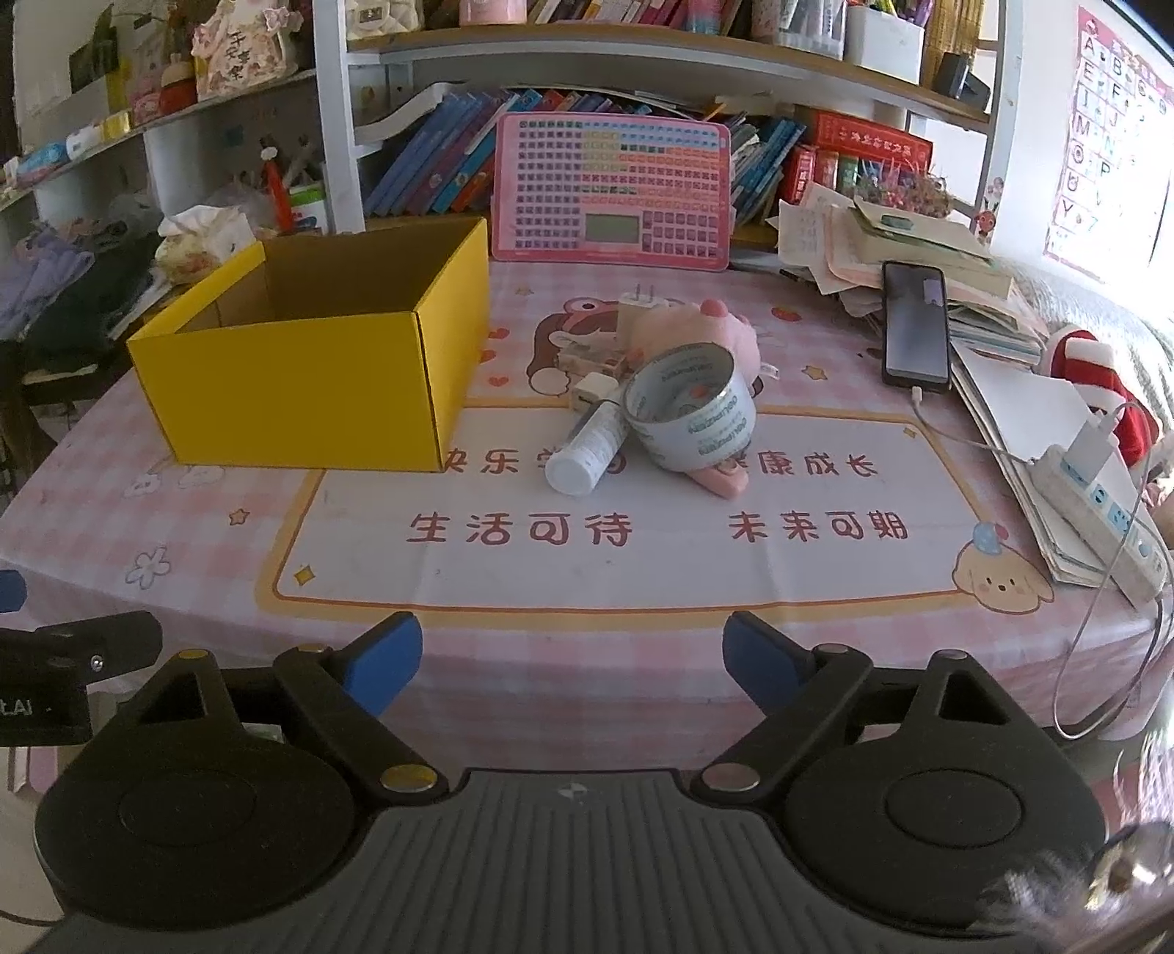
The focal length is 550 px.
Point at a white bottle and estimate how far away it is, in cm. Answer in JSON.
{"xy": [587, 451], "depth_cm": 33.7}
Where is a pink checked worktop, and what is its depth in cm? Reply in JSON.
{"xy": [220, 528], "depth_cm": 32.1}
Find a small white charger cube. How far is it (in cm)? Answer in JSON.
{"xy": [591, 390], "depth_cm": 39.9}
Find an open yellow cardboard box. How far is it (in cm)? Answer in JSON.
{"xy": [308, 381], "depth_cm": 31.6}
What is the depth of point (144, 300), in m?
0.552
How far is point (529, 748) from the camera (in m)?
0.283
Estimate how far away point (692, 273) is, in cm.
66.9
